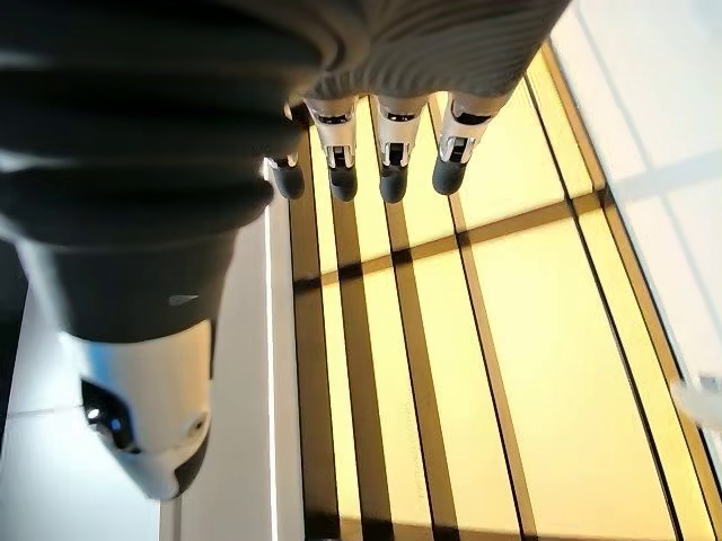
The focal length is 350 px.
The camera sees the spot at pixel x=148, y=347 at a depth of 0.074 m.
Of the spot at pixel x=447, y=361 and the spot at pixel x=232, y=173, the one in front from the camera's view is the spot at pixel x=232, y=173.
As far as I can tell, the spot at pixel x=59, y=295 is 0.065 m from the camera.
From the lens, the spot at pixel x=335, y=54 is about 0.065 m away.
